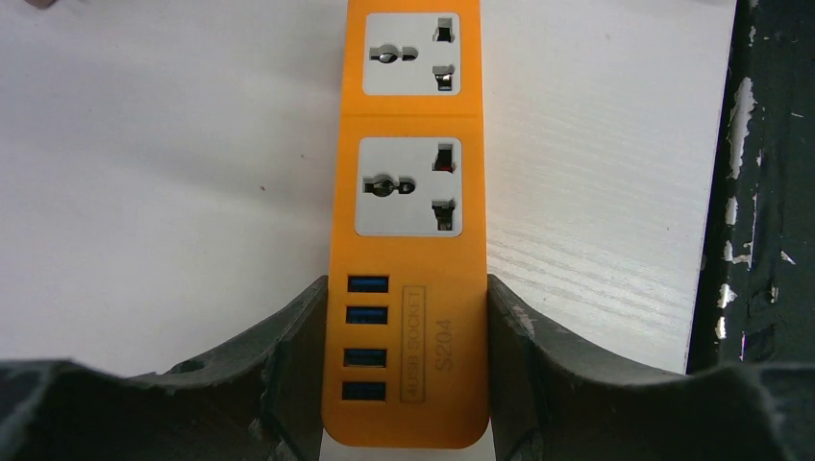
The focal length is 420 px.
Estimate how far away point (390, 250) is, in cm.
12.8
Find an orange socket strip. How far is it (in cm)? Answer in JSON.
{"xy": [406, 386], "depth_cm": 11.8}
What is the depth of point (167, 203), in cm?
16.7
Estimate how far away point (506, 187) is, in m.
0.165
